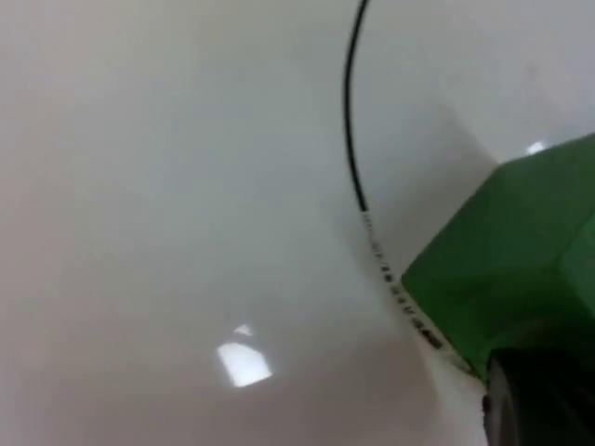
How far off is the surface at (237,98) from the surface at (112,85)? (Unit: centimeters)
Answer: 2.9
Compute the norm of the vector from the surface at (108,196) to the surface at (2,236). (Unit: centimeters)
Answer: 2.2
Which has the larger depth value, the surface at (481,37) or the surface at (108,196)?
Answer: surface at (481,37)
Give the depth of the surface at (237,98) relative to the camera. (Unit: centimeters)
Answer: 13.8
